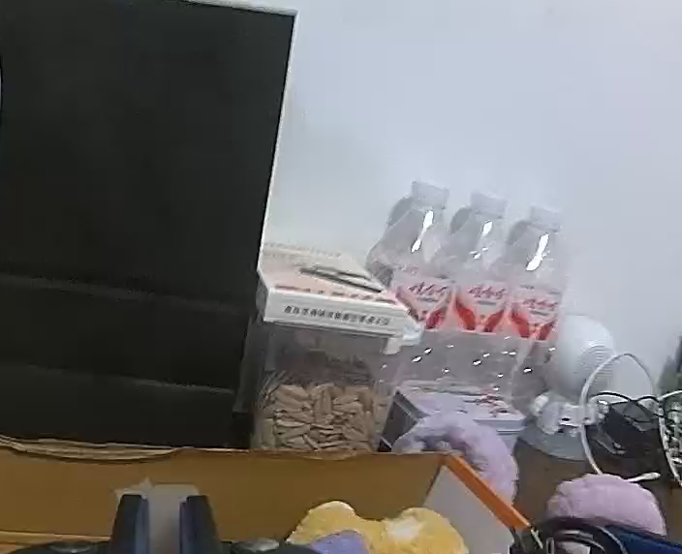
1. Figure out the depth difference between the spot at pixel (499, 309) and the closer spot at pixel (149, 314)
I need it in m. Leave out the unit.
0.168
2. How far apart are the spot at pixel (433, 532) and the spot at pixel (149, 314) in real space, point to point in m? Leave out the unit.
0.236
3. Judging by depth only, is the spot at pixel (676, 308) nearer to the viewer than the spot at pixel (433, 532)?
Nope.
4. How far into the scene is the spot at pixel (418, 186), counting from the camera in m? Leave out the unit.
0.613
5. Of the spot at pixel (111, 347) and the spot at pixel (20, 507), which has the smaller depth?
spot at pixel (20, 507)
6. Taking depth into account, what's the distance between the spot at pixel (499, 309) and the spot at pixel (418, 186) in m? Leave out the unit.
0.132
